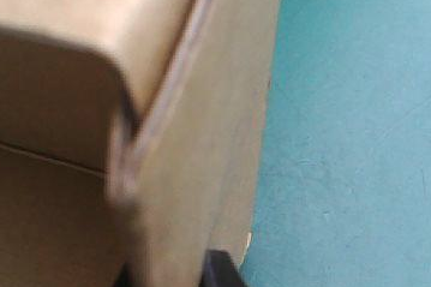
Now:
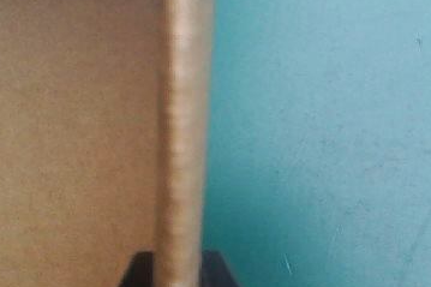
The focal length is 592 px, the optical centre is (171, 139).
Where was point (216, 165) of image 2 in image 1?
[357, 44]
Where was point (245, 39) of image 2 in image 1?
out of view
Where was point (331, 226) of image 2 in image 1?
out of view
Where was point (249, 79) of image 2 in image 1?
out of view
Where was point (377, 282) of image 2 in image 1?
out of view
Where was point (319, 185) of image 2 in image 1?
out of view
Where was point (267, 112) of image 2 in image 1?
out of view
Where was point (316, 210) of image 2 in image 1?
out of view
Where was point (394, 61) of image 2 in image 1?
out of view
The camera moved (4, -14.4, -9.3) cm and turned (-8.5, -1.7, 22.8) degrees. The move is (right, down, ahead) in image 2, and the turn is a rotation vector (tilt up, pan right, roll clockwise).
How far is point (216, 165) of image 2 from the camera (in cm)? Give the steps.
Same point in image 1: (357, 44)
Lens distortion: small
Without the rotation = (357, 44) rotated by (8.5, 1.7, -22.8) degrees = (313, -121)
Shift in y = -121 − 165 = -286 px
Pixels from centre = -121 − 139 = -260 px
Depth = (focal length × move down − pixels from centre × move ahead) / shift = (592 × (-14.4) − (-260) × (-9.3)) / (-286) = (-8524.8 − 2418) / (-286) = -10942.8 / (-286) = 38.3 cm
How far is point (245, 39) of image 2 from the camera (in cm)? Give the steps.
Same point in image 1: out of view, so can't triangulate
Depth by eye ≈ 40.1 cm
